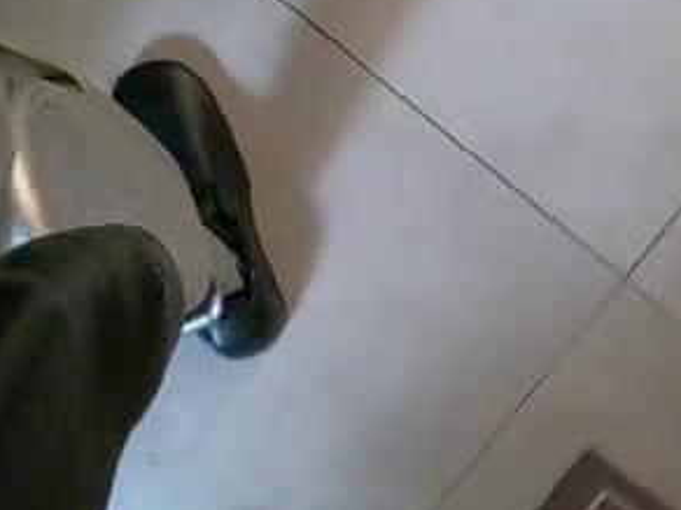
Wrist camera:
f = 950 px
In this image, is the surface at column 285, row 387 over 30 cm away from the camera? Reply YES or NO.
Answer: YES
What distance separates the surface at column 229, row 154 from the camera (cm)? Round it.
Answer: 58 cm
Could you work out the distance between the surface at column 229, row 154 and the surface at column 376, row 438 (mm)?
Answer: 215 mm
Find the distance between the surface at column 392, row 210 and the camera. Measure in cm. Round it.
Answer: 61 cm
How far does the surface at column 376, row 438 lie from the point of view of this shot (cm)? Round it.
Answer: 64 cm
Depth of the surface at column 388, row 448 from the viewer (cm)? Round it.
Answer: 64 cm
